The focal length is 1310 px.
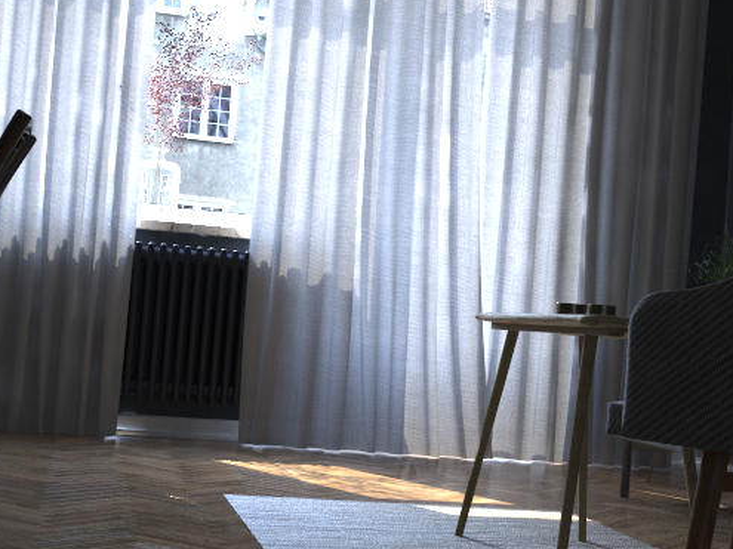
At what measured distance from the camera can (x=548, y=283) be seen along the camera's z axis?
5.31 meters

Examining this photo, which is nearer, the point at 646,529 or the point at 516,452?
the point at 646,529

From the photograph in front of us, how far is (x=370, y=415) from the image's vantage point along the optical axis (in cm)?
506

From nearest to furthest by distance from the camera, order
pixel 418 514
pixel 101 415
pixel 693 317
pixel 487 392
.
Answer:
1. pixel 693 317
2. pixel 418 514
3. pixel 101 415
4. pixel 487 392

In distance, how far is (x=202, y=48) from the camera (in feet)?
16.4

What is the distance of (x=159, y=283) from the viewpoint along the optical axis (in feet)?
16.4

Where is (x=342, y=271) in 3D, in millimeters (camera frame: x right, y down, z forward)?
(-91, -11, 5073)

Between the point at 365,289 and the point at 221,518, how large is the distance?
2.02 meters

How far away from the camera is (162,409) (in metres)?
5.14

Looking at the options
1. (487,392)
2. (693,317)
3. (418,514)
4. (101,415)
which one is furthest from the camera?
(487,392)

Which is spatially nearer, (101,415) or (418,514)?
(418,514)

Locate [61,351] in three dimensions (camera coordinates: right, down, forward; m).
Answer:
(-1.12, 0.28, 4.85)

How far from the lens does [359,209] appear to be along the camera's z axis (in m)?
5.14

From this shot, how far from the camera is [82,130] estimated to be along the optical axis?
4.89 m

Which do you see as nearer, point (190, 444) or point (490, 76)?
point (190, 444)

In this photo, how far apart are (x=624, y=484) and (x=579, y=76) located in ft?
6.00

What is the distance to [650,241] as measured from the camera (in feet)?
17.5

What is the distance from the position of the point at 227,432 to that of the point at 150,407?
32 cm

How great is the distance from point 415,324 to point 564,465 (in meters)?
0.83

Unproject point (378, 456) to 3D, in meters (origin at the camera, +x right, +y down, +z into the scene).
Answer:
(0.05, 0.69, 4.99)

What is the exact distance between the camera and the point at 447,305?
5.19 metres

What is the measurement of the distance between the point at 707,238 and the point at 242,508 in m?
3.02

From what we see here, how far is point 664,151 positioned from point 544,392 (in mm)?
1127
